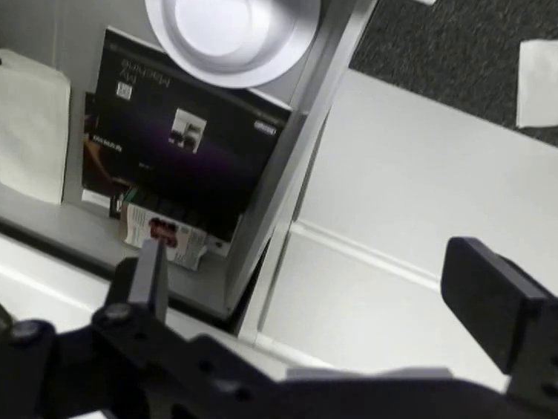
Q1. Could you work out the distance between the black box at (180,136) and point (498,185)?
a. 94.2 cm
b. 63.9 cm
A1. b

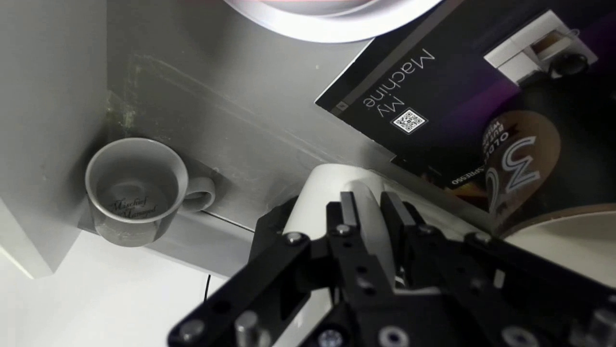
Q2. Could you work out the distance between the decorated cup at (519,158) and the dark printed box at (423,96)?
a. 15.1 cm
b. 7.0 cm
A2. b

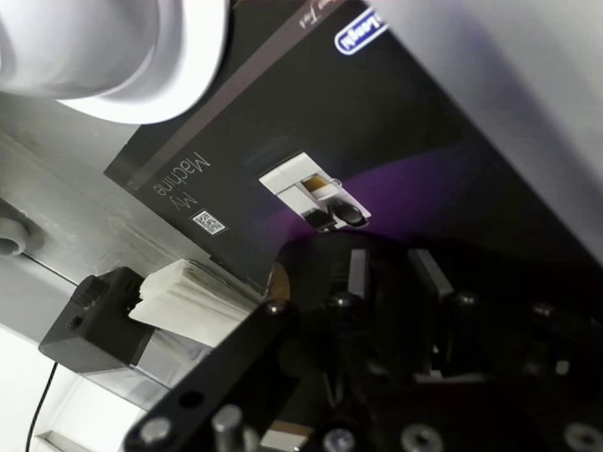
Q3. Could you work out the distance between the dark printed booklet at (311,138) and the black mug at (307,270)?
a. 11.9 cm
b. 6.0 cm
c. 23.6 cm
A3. b

